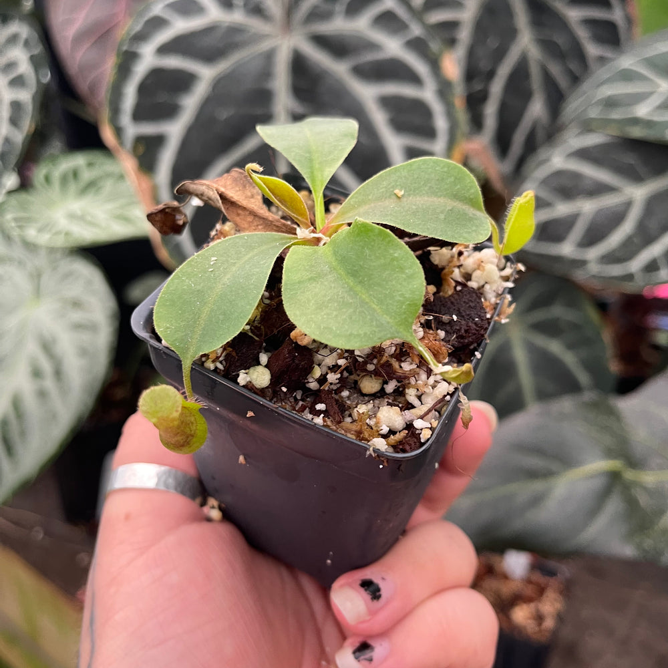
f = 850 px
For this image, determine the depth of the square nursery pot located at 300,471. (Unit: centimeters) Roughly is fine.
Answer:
17
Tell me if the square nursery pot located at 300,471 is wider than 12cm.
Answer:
No
